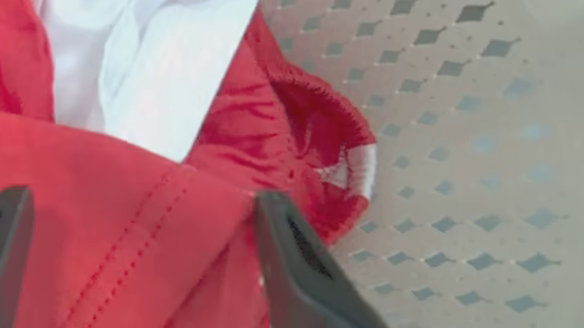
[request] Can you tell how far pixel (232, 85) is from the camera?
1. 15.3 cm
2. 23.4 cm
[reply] 1
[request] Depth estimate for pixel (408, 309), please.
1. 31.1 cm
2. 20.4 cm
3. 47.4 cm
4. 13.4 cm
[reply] 2
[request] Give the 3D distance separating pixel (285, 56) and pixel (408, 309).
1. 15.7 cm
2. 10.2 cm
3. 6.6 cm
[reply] 2
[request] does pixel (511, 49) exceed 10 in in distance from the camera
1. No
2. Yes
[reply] 1
